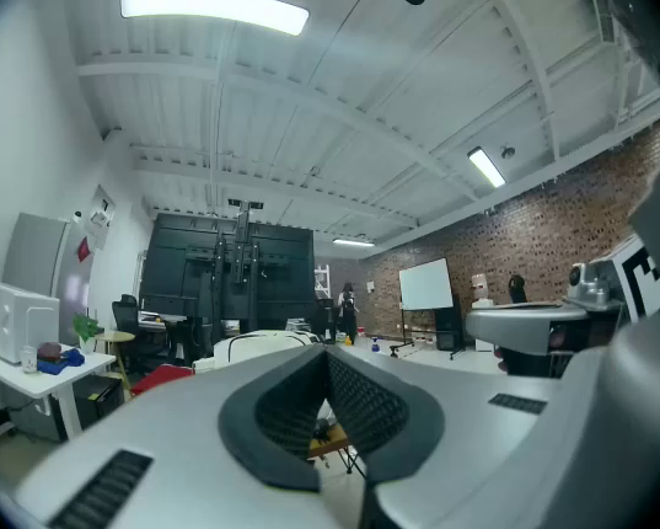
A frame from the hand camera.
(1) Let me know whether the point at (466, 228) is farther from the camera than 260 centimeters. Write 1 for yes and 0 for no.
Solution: 1
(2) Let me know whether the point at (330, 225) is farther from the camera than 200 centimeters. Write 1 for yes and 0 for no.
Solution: 1
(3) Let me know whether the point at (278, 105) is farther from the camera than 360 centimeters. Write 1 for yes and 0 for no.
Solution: 0
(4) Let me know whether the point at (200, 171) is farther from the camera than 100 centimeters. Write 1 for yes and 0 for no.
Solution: 1
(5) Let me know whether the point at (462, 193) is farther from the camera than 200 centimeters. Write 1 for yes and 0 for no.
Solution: 1
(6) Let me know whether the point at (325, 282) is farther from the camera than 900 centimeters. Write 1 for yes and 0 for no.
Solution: 0
